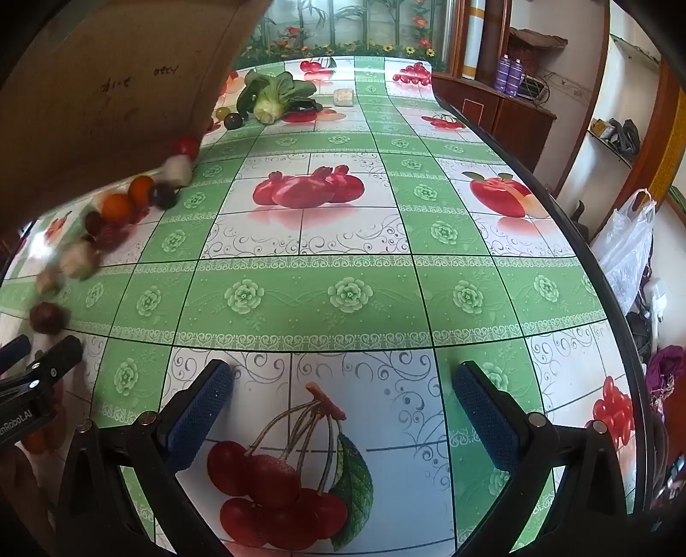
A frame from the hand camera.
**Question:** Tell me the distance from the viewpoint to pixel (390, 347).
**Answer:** 11.8 centimetres

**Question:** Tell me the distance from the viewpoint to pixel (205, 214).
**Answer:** 18.0 centimetres

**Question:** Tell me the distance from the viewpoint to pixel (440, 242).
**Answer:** 16.0 centimetres

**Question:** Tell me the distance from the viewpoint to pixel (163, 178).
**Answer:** 18.5 centimetres

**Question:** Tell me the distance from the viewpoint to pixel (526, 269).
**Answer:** 14.7 centimetres

